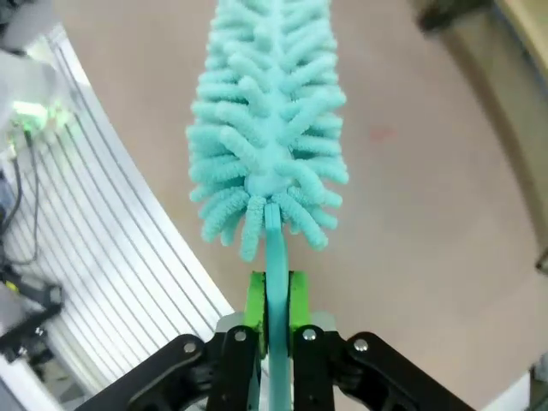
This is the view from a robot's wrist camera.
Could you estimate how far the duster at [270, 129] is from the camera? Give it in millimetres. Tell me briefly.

Roughly 117mm.

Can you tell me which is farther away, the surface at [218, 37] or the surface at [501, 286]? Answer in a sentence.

That would be the surface at [501, 286].

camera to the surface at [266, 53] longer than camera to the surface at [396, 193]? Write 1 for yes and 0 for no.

0

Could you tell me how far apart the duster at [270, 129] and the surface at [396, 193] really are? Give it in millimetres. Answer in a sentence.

That's roughly 293mm.

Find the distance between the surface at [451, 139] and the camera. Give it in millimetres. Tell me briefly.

Approximately 358mm.

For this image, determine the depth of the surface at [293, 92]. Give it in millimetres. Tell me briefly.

Roughly 119mm.

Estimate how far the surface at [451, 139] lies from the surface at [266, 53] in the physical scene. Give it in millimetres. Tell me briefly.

Best guess: 337mm.

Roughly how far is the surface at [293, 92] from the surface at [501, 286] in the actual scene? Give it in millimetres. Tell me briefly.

Approximately 453mm.

